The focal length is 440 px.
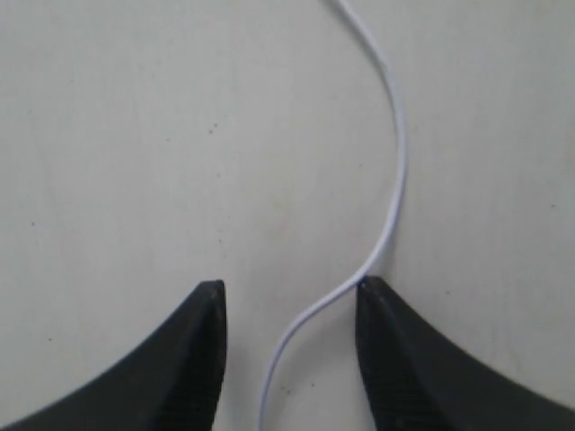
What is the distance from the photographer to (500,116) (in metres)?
0.115

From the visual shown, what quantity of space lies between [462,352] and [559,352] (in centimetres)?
5.8

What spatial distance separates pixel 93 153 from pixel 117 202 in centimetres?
1.8

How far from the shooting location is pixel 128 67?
0.142 meters

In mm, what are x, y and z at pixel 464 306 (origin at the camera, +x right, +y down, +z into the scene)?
(51, 32, 127)

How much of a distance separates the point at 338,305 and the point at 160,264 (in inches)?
2.43

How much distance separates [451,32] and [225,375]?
12.7cm

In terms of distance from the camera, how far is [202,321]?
10.3 cm

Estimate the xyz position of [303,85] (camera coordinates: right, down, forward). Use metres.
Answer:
(0.005, -0.032, 0.128)

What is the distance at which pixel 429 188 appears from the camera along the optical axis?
0.123 meters

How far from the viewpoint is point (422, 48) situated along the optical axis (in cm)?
11.8

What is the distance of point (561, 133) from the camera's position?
112mm

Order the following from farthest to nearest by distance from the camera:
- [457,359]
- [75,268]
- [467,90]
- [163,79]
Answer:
[75,268], [163,79], [467,90], [457,359]

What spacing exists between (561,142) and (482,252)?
34 millimetres

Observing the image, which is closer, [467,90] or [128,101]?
[467,90]

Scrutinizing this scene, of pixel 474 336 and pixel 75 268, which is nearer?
pixel 474 336

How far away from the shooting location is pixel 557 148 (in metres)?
0.113

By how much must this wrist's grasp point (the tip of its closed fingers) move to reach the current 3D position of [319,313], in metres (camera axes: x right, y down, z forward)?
(0.009, 0.005, 0.019)

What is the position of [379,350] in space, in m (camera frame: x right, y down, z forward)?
(0.021, 0.035, 0.099)

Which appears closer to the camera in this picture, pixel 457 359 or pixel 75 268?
pixel 457 359

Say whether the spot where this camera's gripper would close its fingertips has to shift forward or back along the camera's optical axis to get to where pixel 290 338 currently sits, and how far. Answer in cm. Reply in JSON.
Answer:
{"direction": "forward", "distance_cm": 2.3}

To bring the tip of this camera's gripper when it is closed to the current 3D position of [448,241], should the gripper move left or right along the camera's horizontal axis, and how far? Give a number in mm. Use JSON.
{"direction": "right", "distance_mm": 44}

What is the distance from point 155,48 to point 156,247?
0.065m

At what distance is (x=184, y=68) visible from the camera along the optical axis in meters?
0.137

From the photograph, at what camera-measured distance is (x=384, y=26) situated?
0.119m

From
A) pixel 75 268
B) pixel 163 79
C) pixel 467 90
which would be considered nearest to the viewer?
pixel 467 90

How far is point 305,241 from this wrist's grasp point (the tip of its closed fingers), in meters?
0.024
